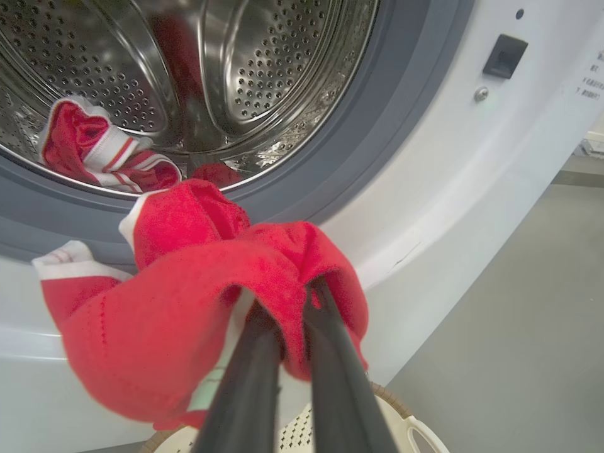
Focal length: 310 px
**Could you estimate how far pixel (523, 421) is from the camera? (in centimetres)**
52.0 cm.

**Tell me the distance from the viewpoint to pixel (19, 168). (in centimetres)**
21.2 cm.

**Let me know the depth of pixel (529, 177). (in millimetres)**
219 mm.

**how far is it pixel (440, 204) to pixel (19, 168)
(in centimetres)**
31.3 cm.

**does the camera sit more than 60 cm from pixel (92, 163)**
No.

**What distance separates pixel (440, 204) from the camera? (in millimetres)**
232 mm.

